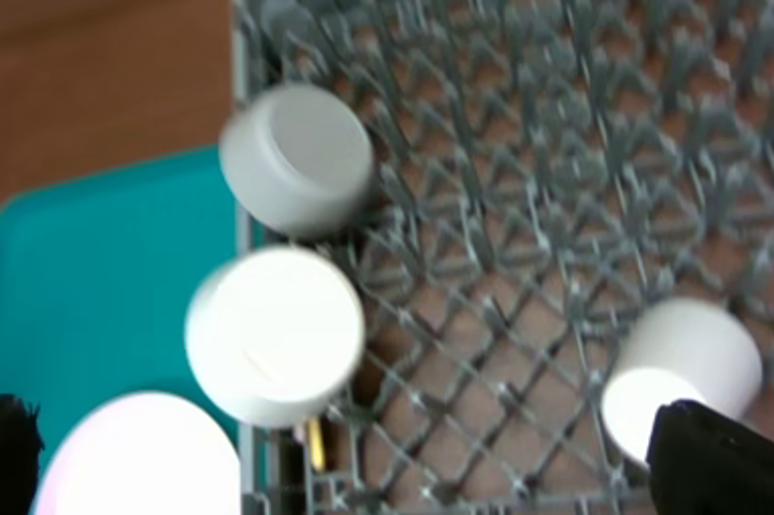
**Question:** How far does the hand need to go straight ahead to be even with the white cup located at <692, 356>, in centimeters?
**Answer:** 21.0 cm along the approach axis.

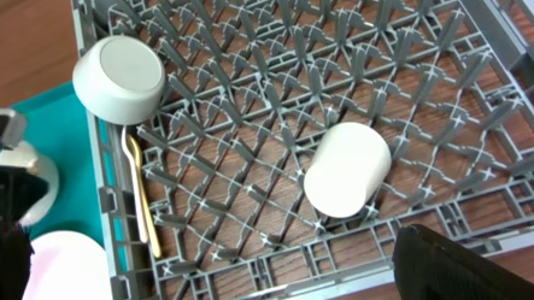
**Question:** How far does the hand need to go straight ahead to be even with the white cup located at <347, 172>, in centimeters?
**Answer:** 22.0 cm along the approach axis.

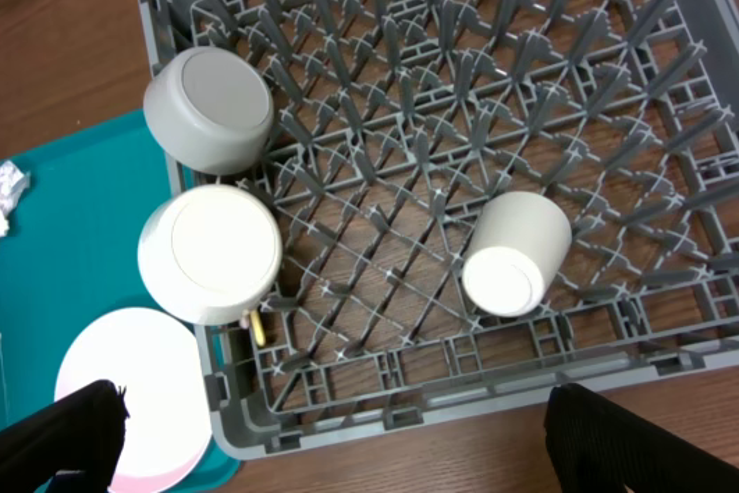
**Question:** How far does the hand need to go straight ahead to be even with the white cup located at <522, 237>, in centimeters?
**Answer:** 21.9 cm along the approach axis.

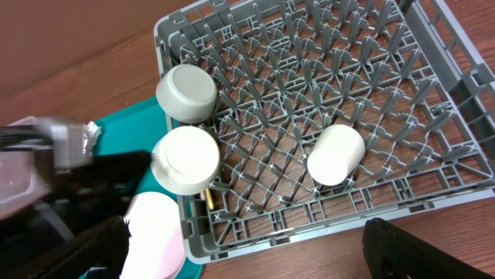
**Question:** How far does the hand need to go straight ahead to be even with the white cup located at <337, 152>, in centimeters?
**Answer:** 23.3 cm along the approach axis.

